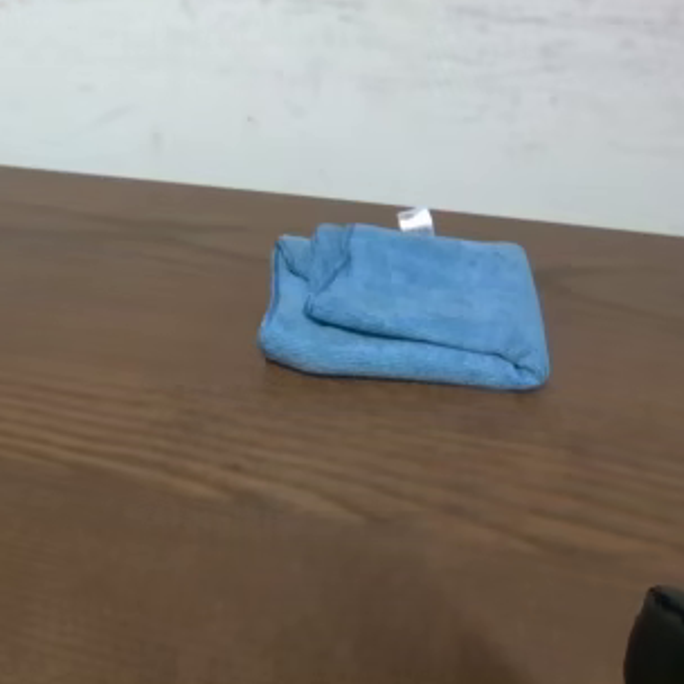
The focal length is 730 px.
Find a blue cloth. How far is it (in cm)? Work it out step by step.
Position in the image: (401, 304)
Edges: (274, 294), (541, 316)
Apparent size = sqrt((541 - 274)^2 + (316 - 294)^2) = 268 px
Real size ≈ 15.4 cm
Depth = focal length * real size / apparent size = 730 * 15.4 / 268 = 41.9 cm
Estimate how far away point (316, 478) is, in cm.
34.1
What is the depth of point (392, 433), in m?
0.369
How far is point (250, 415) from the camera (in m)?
0.379
